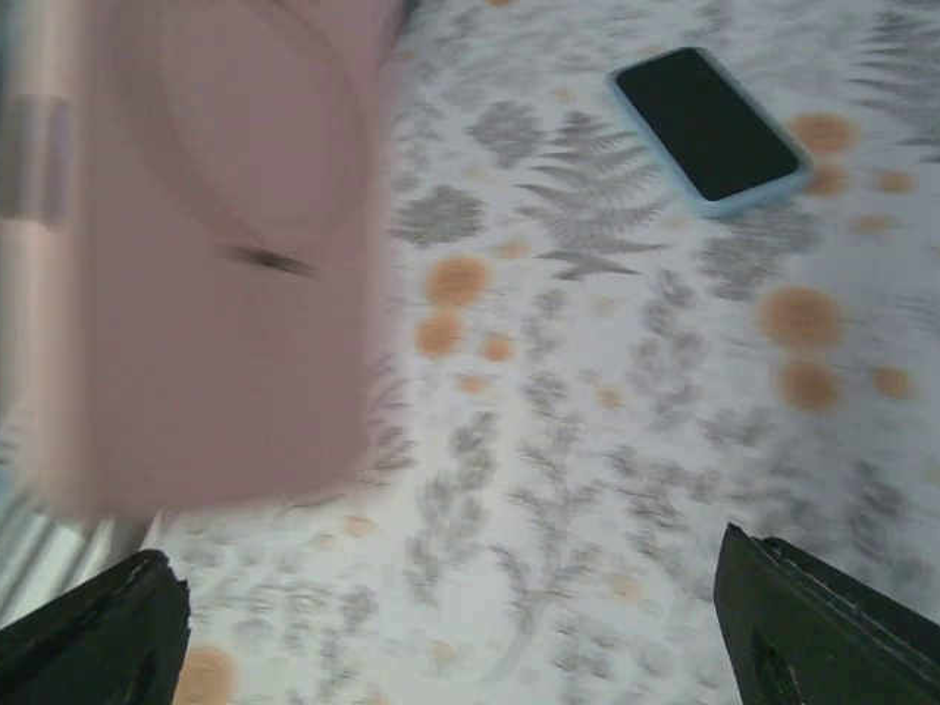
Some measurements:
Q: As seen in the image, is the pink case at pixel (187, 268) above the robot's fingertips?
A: Yes.
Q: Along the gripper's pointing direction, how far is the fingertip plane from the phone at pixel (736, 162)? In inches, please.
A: About 13.1 inches.
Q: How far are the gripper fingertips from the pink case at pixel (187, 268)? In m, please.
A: About 0.067 meters.
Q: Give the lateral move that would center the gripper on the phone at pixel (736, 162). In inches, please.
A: Right 6.4 inches.
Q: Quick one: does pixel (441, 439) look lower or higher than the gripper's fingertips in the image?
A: Higher.
